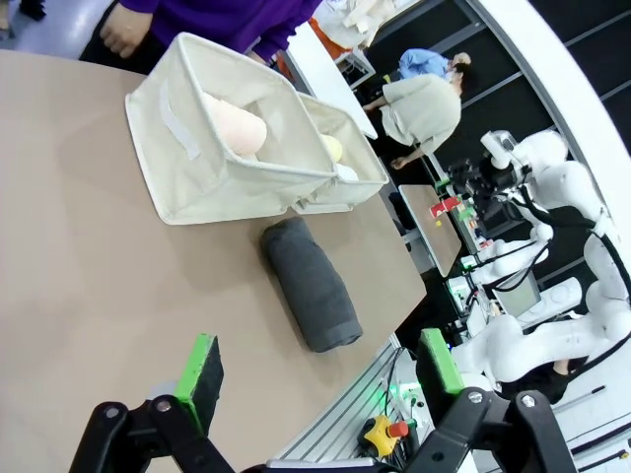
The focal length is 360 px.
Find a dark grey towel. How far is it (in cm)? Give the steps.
Pixel: (312, 285)
Endpoints: (282, 222), (340, 345)
Span in pixels = √((340 − 282)² + (345 − 222)²) = 136 px
True span ≈ 19.7 cm
Depth = focal length × true span ÷ span in pixels = 360 × 19.7 ÷ 136 = 52.1 cm
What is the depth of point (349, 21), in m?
1.891
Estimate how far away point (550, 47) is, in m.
3.061
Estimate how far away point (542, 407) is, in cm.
8.3
